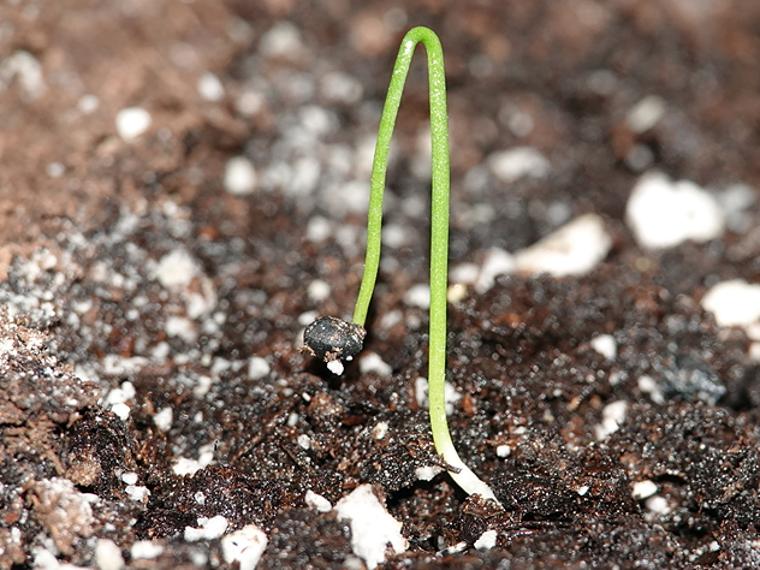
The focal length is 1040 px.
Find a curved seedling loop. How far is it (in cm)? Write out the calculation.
Location: (435, 237)
Endpoints: (407, 35), (464, 490)
Apparent size = √((464 − 407)² + (490 − 35)²) = 459 px
Actual size ≈ 2.0 cm
Distance = focal length × actual size / apparent size = 1040 × 2.0 / 459 = 4.5 cm
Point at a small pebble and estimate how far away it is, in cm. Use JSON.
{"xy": [672, 212], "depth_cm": 5.9}
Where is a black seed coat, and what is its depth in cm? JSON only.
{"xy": [333, 339], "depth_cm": 4.7}
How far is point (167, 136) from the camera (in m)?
0.06
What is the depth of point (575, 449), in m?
0.05
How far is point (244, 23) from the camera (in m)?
0.06
